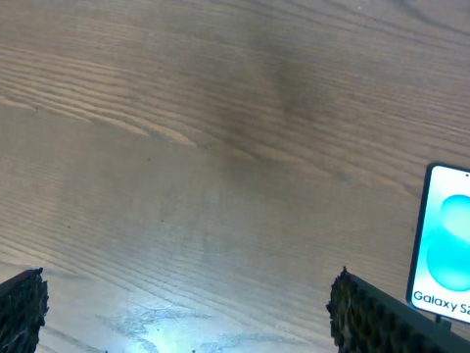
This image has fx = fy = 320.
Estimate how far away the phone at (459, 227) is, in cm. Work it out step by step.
Physical size: about 15.6 cm
Edge pixels: (446, 316), (469, 170)
Apparent size = sqrt((469 - 446)^2 + (316 - 170)^2) = 148 px
Depth = focal length * physical size / apparent size = 320 * 15.6 / 148 = 33.7 cm
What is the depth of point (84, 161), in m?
0.392
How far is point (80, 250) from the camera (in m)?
0.371
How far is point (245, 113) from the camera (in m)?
0.387
